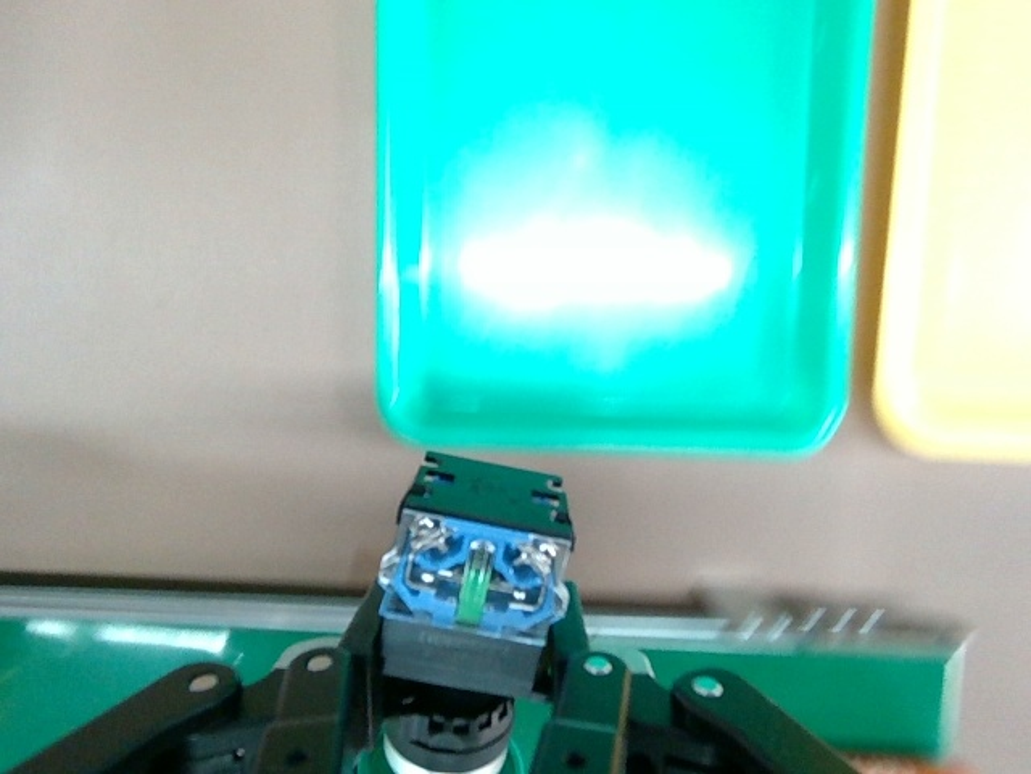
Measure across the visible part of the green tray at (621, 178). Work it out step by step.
Physical size ≈ 25.0 cm
Edge pixels: (379, 226), (857, 226)
Size in the image = 857 − 379 = 478 px
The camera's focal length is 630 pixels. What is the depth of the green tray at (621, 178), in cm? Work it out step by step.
Depth = focal length × physical size ÷ size in the image = 630 × 25.0 ÷ 478 = 32.9 cm
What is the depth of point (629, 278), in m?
0.349
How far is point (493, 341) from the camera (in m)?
0.355
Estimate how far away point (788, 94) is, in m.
0.334
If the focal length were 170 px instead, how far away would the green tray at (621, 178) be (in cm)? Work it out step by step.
Depth = focal length × physical size ÷ size in the image = 170 × 25.0 ÷ 478 = 8.9 cm
